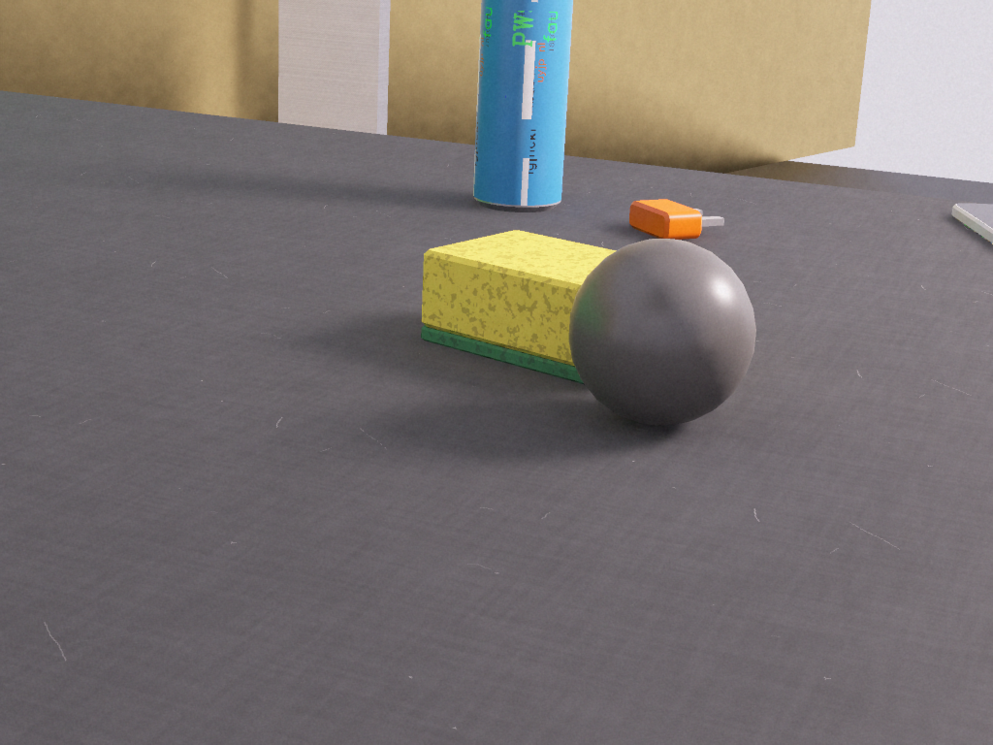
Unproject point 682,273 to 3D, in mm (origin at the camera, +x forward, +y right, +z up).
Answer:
(537, 63, 34)

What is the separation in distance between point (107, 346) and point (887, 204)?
56.4 centimetres

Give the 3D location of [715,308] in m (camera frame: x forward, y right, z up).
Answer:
(0.535, 0.074, 0.022)

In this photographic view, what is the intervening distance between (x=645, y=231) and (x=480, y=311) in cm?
27.1

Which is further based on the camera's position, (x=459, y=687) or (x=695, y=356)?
(x=695, y=356)

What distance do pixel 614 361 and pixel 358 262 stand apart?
27.7 centimetres

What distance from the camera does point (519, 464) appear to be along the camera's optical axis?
524mm

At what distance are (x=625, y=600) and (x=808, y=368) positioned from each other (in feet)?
0.81

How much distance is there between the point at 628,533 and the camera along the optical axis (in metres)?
0.47

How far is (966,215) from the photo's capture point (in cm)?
94.7

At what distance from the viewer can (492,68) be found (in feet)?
2.97

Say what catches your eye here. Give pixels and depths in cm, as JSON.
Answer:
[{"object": "ball", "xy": [661, 332], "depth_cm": 53.1}]

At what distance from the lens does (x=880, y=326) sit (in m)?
0.72

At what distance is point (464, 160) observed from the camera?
1092 mm

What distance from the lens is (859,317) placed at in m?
0.73

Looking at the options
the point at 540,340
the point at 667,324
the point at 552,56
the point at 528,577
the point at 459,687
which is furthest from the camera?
the point at 552,56

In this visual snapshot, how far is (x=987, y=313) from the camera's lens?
2.454ft

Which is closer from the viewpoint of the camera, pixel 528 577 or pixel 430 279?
pixel 528 577
